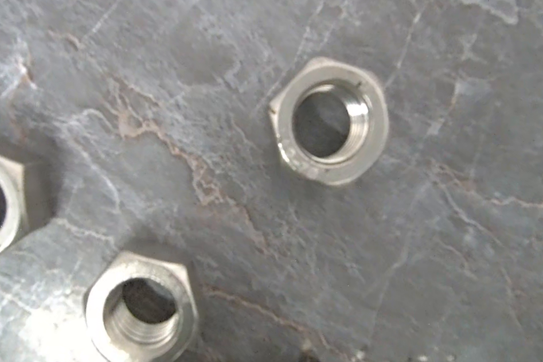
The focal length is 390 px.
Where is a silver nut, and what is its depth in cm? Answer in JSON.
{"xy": [333, 153], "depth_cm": 8.8}
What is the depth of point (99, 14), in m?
0.085
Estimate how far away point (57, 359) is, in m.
0.092
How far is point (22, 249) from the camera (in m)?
0.090
